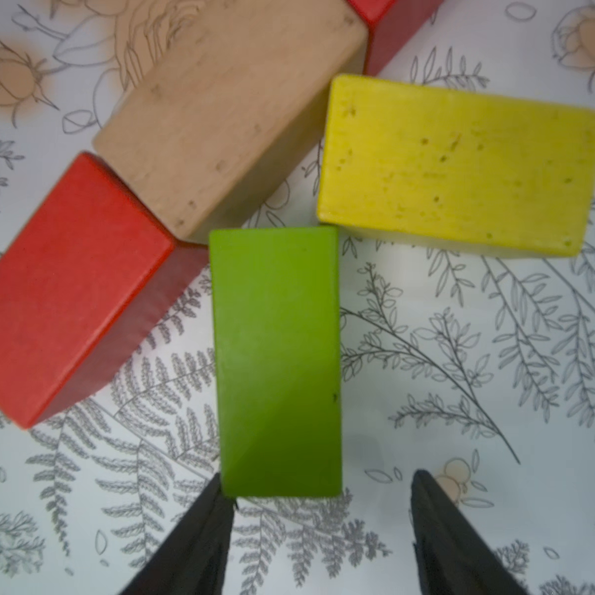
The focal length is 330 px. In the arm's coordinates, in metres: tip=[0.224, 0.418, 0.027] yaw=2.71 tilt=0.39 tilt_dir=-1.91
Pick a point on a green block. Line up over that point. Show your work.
Green block: at (276, 356)
Spot straight below the gripper: (321, 458)
Offset right in the image ≈ -0.009 m
Offset up in the image ≈ 0.040 m
Image right, in the arm's axes = (cos(yaw), sin(yaw)) = (cos(2.71), sin(2.71)) = (-0.908, 0.418)
Image up, in the arm's axes = (-sin(yaw), cos(yaw)) = (-0.418, -0.908)
Move = offset right × image right + offset up × image up = -0.009 × (-0.908, 0.418) + 0.040 × (-0.418, -0.908) = (-0.009, -0.040) m
New position = tip + move = (0.224, 0.418) + (-0.009, -0.040) = (0.215, 0.378) m
Distance to move = √((-0.009)² + (-0.040)²) = 0.041 m
Already lined up (within 0.02 m)? 0.041 ≥ 0.02, so no
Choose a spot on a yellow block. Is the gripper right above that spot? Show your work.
Yellow block: at (460, 165)
Spot straight below the gripper: (321, 458)
Offset right in the image ≈ 0.031 m
Offset up in the image ≈ 0.080 m
Image right, in the arm's axes = (cos(yaw), sin(yaw)) = (cos(2.71), sin(2.71)) = (-0.908, 0.418)
Image up, in the arm's axes = (-sin(yaw), cos(yaw)) = (-0.418, -0.908)
Move = offset right × image right + offset up × image up = 0.031 × (-0.908, 0.418) + 0.080 × (-0.418, -0.908) = (-0.062, -0.060) m
New position = tip + move = (0.224, 0.418) + (-0.062, -0.060) = (0.162, 0.358) m
Distance to move = √((-0.062)² + (-0.060)²) = 0.086 m
Lined up (within 0.02 m)? 0.086 ≥ 0.02, so no
